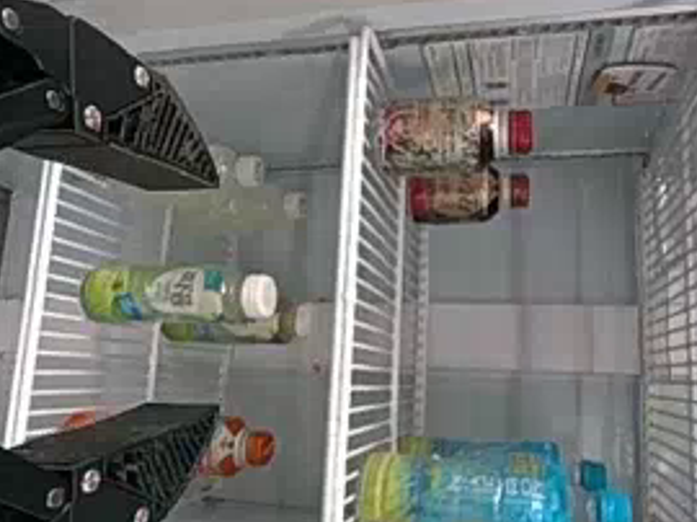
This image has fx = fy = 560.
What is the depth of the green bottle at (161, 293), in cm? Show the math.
Physical span ≈ 18.4 cm
Opposite edges: (81, 293), (274, 293)
Span in the image = 274 - 81 = 193 px
Depth = focal length × physical span / span in the image = 560 × 18.4 / 193 = 53.4 cm
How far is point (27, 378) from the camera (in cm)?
46.9
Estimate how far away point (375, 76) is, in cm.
49.0
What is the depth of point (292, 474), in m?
0.75
